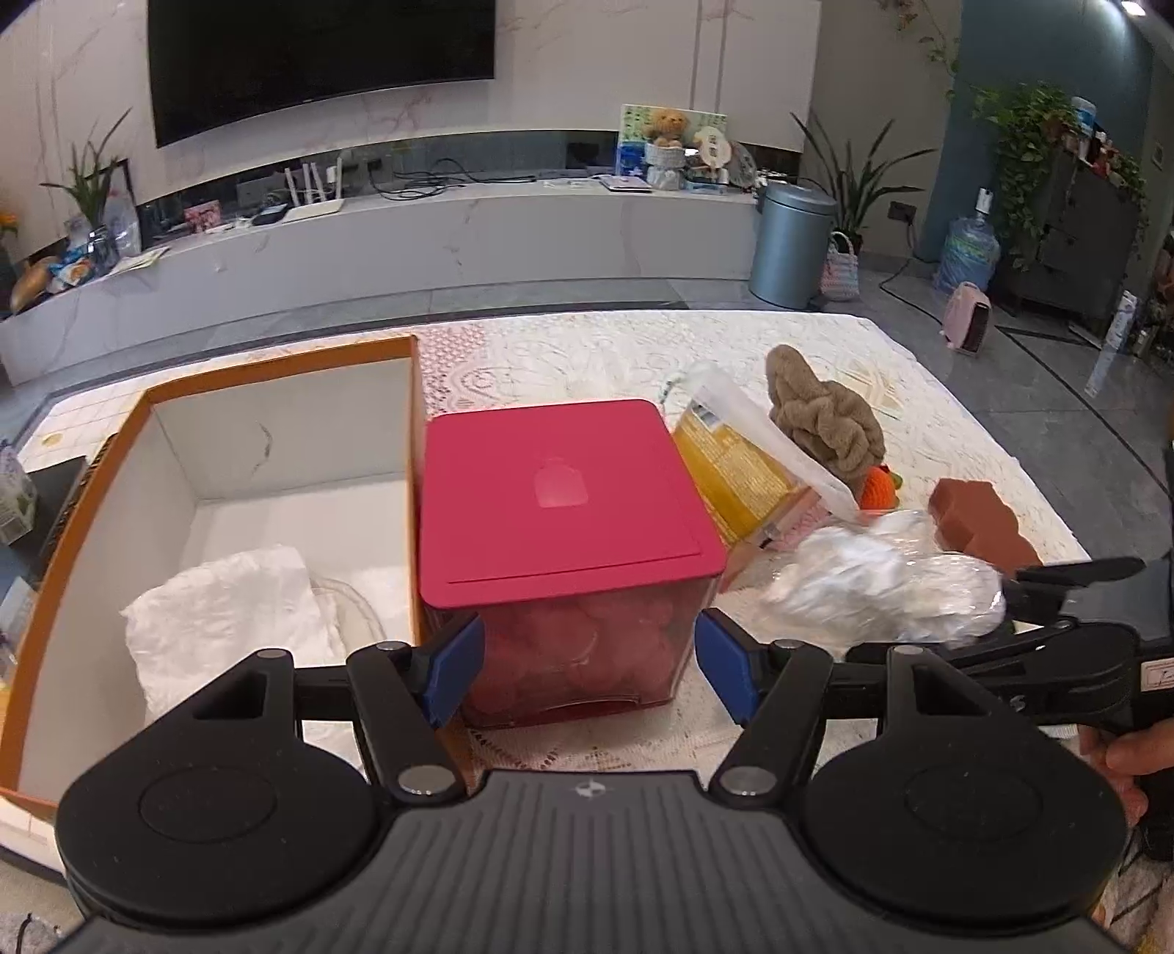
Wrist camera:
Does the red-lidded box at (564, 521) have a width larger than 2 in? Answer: yes
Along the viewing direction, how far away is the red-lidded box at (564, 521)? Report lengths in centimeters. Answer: 22.0 cm
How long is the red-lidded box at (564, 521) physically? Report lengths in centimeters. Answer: 16.7 cm
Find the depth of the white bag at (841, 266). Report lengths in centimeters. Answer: 170.2 cm
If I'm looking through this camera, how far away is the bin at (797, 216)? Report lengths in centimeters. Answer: 148.2 cm
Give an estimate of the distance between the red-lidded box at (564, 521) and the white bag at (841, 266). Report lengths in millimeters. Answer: 1915 mm
